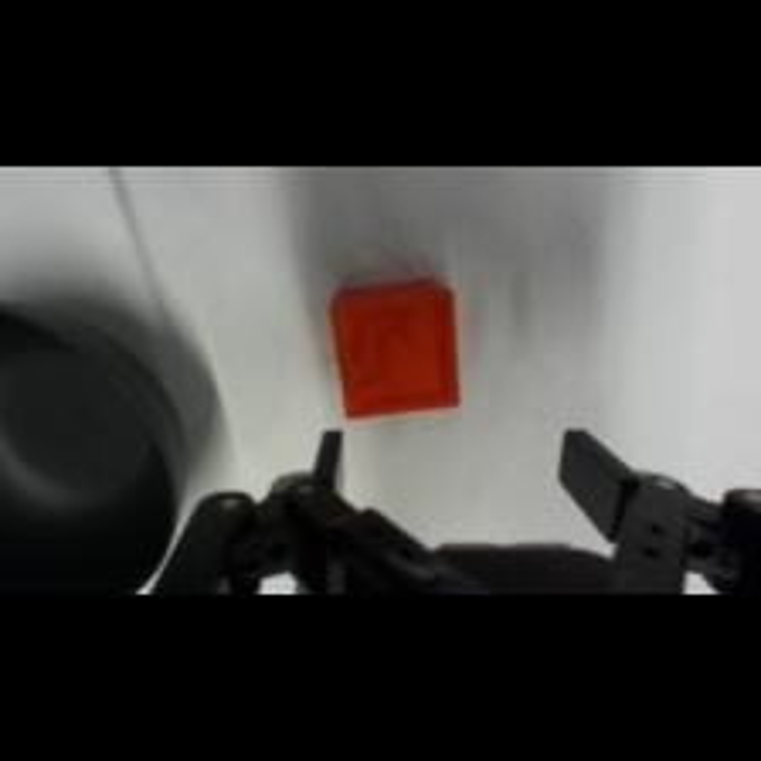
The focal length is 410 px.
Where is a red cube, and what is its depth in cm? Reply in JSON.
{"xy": [395, 348], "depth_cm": 18.2}
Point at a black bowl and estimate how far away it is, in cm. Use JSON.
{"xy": [93, 446], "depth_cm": 24.9}
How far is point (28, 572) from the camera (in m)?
0.236
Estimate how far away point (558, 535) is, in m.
0.274
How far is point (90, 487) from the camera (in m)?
0.258
